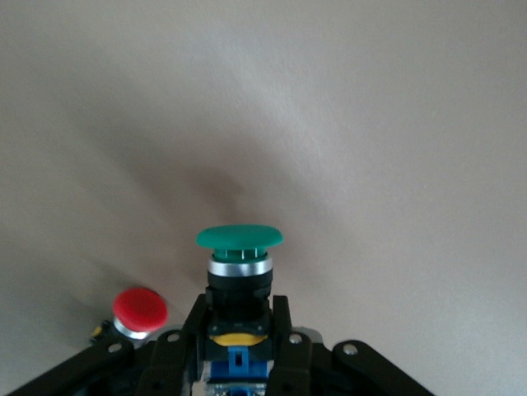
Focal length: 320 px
With a barrier placed midway between the red button @ x=140, y=308 and the green-capped button @ x=239, y=243, which side of it in the image, left or right, would the arm reach to grab the green-capped button @ x=239, y=243? Right
Considering only the green-capped button @ x=239, y=243 and the red button @ x=140, y=308, is the green-capped button @ x=239, y=243 in the foreground or the background? The foreground
Of the red button @ x=140, y=308 and the green-capped button @ x=239, y=243, how many sit further right in the photo than the green-capped button @ x=239, y=243: one or none? None
Were the two exactly the same model, which would appear tinier in this gripper's view, the green-capped button @ x=239, y=243 or the red button @ x=140, y=308? The red button
